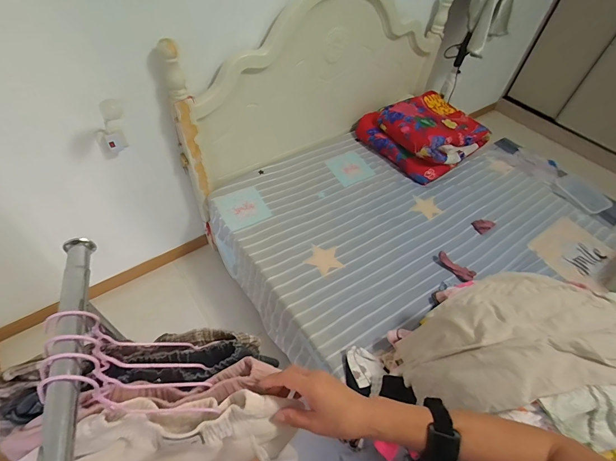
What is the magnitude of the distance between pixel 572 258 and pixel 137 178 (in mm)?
1990

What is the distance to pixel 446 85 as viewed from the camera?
1.917m

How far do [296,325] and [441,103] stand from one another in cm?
148.7

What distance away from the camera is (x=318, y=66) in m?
1.471

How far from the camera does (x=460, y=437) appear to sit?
14.63 inches

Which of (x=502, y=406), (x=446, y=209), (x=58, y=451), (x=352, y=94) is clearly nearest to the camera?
(x=58, y=451)

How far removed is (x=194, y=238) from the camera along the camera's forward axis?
5.805 feet

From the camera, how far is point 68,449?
0.998 ft

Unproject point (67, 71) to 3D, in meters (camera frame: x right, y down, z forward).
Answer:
(-0.843, -0.556, 1.132)

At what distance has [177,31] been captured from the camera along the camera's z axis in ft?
3.995

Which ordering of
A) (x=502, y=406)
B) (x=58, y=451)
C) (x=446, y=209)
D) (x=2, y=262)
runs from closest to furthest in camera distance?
(x=58, y=451) < (x=502, y=406) < (x=2, y=262) < (x=446, y=209)

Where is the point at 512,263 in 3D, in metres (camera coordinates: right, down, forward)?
(0.910, 0.146, 1.436)

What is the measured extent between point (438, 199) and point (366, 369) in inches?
37.88

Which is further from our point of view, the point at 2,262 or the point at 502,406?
the point at 2,262

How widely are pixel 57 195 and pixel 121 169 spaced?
26.2 cm

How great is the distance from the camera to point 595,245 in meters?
1.508

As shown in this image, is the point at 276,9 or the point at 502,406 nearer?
the point at 502,406

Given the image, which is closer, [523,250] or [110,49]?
[110,49]

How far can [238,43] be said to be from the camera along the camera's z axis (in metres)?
1.234

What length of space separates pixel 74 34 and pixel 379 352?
4.926 feet

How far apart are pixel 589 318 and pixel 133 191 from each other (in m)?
1.701

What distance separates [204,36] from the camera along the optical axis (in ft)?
4.034

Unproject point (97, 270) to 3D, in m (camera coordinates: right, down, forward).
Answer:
(-0.954, 0.182, 1.466)
